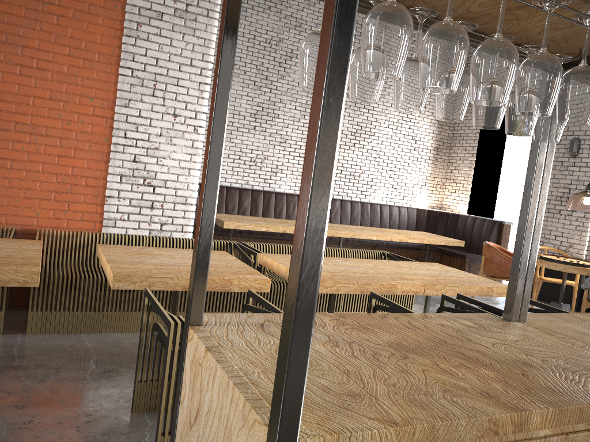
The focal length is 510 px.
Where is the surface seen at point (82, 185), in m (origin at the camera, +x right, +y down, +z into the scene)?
(-1.89, -0.22, 4.56)

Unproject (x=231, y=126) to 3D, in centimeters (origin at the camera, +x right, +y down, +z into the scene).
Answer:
(-109, -143, 873)

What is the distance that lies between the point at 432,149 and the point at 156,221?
7.29 meters

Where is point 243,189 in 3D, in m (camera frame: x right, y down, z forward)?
(-0.86, -0.35, 8.48)

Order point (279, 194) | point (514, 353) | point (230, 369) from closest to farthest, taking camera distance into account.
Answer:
1. point (230, 369)
2. point (514, 353)
3. point (279, 194)

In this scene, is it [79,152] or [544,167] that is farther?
[79,152]

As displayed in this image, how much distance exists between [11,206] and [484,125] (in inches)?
162

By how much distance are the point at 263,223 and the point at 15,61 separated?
3.66 m

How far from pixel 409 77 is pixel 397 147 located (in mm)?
9117

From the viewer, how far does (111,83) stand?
4560mm

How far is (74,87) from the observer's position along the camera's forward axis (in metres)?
4.43

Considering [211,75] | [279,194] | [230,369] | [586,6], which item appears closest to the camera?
[230,369]

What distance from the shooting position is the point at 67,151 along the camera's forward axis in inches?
176

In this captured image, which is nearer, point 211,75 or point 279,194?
point 211,75

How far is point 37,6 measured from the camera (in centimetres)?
424

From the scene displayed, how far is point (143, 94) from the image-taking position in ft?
15.3

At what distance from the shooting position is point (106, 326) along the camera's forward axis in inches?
162

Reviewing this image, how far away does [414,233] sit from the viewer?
8.53 meters

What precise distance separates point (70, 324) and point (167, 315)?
1986mm

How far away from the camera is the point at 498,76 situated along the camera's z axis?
43.4 inches

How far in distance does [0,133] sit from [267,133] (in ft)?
17.1

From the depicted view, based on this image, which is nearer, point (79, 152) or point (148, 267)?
point (148, 267)

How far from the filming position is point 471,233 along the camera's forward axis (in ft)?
30.9
